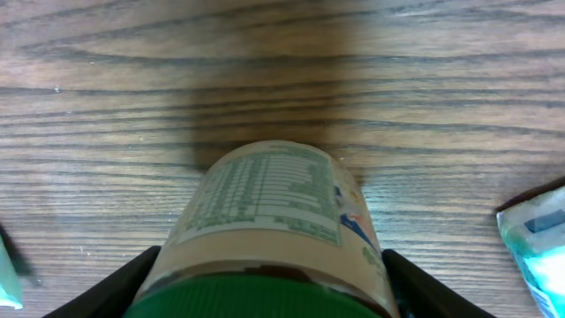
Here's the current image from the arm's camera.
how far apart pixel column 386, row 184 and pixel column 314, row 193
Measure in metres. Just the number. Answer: 0.040
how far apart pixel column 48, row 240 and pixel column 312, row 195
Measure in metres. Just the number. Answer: 0.141
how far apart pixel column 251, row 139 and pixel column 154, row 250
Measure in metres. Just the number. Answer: 0.049
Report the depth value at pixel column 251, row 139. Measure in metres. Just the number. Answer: 0.108
